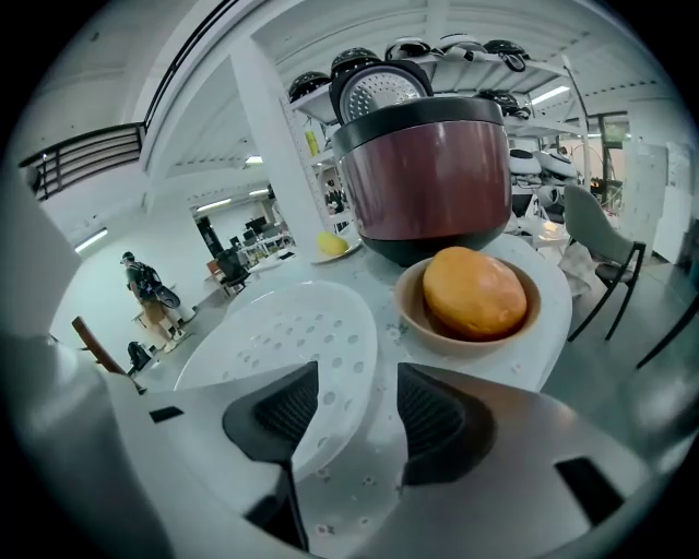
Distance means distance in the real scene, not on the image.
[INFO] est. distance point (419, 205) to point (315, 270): 11.1 inches.
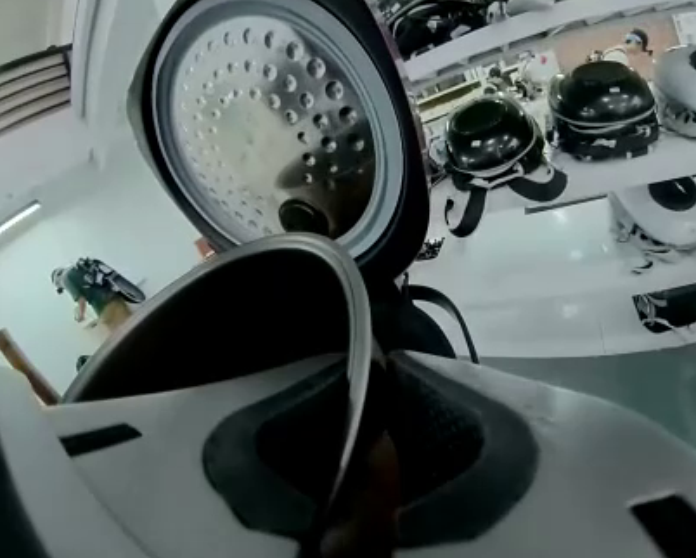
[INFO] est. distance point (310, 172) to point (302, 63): 3.1 inches.
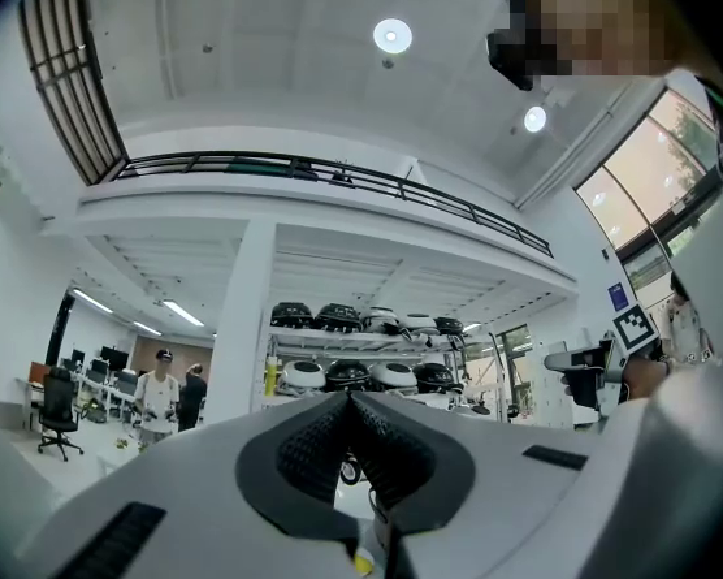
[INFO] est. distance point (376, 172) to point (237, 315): 96.2 inches.
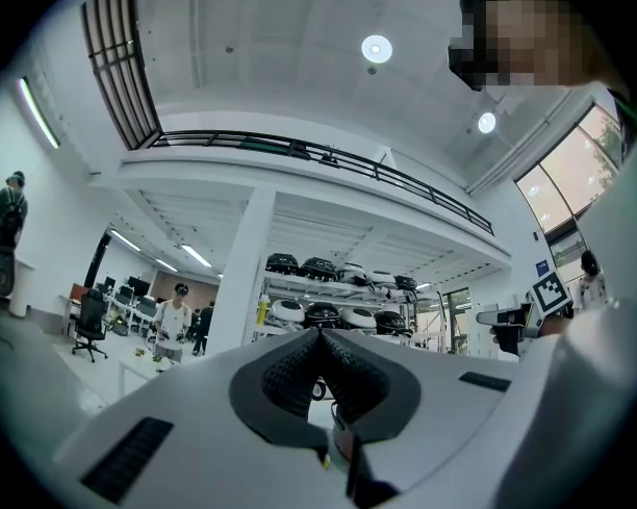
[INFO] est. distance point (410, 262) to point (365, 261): 41.9 inches.
